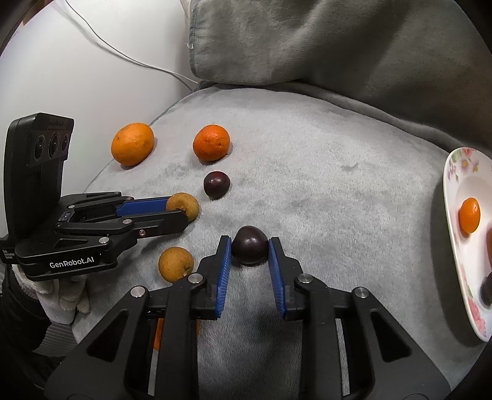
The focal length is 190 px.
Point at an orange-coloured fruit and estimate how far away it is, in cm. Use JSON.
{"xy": [132, 145], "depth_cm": 21.8}
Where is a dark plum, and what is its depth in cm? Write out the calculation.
Location: (250, 243)
Edge pixels: (249, 225), (249, 265)
Apparent size = 265 - 225 = 40 px
True size ≈ 2.5 cm
Distance from the camera = focal length · true size / apparent size = 190 · 2.5 / 40 = 11.9 cm
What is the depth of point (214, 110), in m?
0.263
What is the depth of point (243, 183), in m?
0.164
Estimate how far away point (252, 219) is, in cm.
14.1
